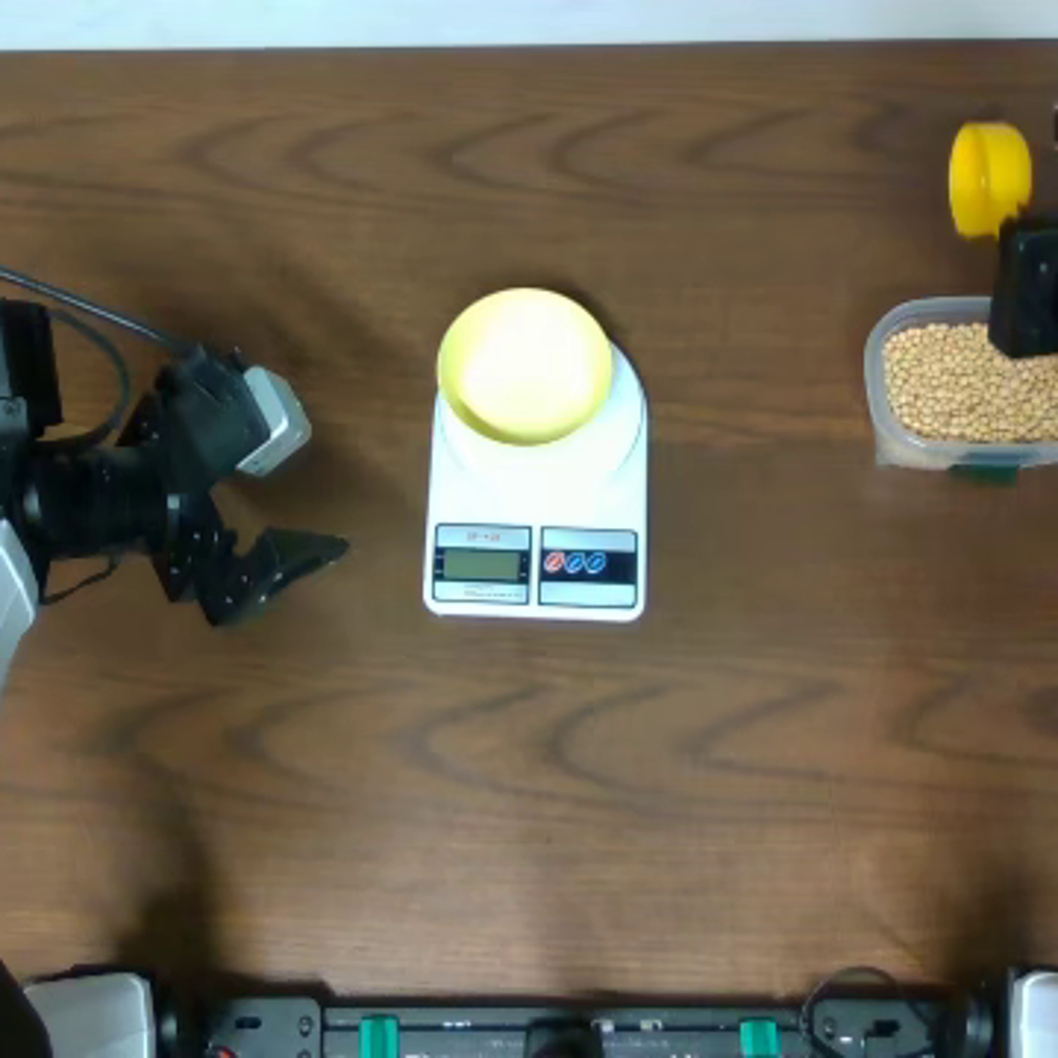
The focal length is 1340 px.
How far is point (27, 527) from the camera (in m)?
0.578
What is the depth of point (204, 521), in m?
0.687
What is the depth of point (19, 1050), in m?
0.459
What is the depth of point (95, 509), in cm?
66.6
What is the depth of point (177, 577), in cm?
71.3
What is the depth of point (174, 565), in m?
0.714
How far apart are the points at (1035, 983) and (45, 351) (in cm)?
57.9
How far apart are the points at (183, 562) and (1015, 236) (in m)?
0.450
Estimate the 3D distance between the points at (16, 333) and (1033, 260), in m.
0.495
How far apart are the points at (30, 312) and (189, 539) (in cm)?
13.8
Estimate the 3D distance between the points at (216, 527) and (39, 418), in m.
0.101
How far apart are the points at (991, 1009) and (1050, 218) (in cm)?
40.7
